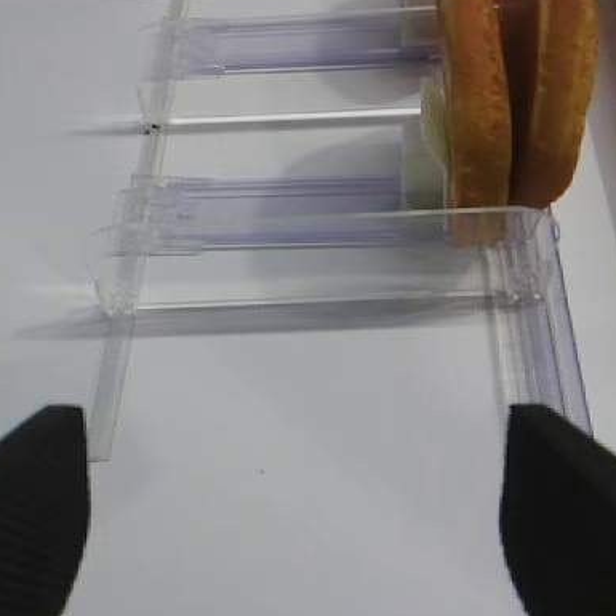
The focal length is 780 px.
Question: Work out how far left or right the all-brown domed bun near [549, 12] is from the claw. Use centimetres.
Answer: 8.4 cm to the right.

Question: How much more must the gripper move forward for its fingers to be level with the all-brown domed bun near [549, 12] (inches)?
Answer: Around 6.5 in.

